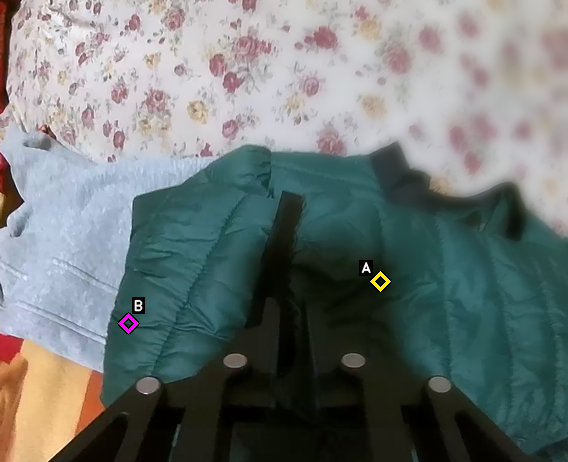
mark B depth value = 144 millimeters
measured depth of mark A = 143 millimeters
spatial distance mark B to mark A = 147 millimeters
